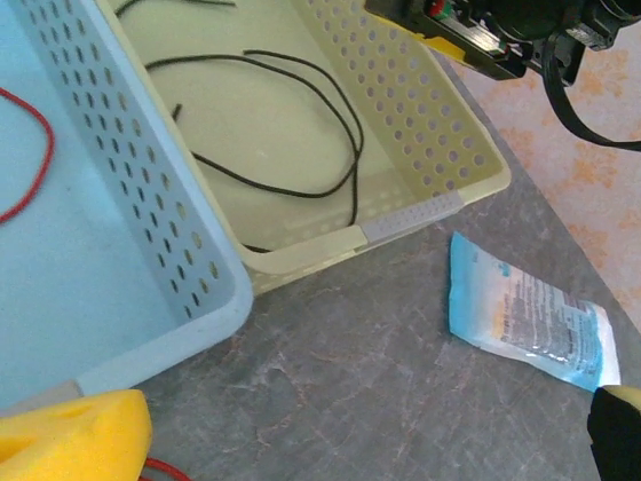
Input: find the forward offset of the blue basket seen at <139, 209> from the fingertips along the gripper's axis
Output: 13.9 centimetres
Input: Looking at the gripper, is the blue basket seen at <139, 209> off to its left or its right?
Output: left
